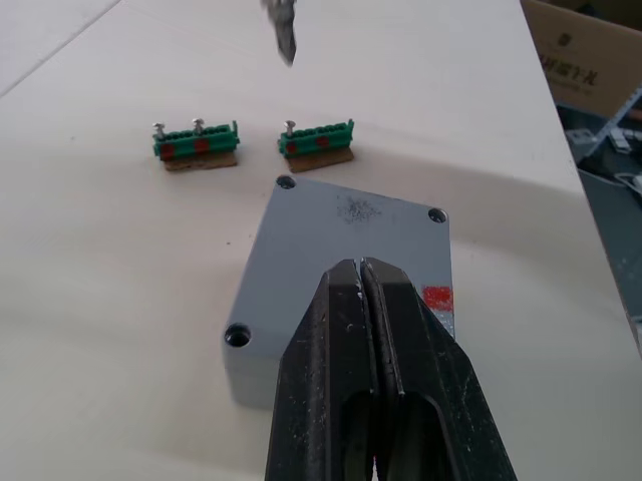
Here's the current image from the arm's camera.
**Quick one: the point at x=543, y=80 or the point at x=292, y=354, which is farther out from the camera?**
The point at x=543, y=80

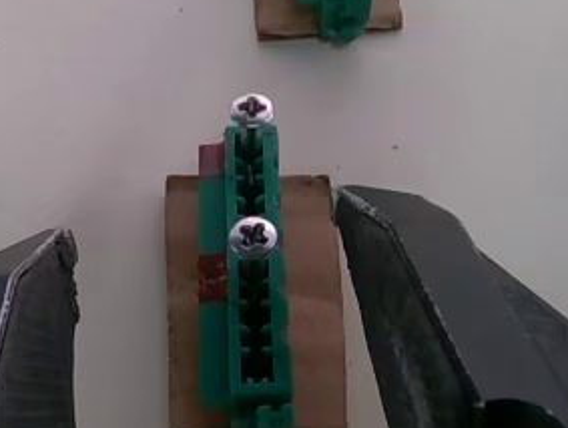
**Quick one: the green-and-brown strip near x=251, y=306 or the point at x=546, y=390, which is farther out from the camera?**
The green-and-brown strip near x=251, y=306

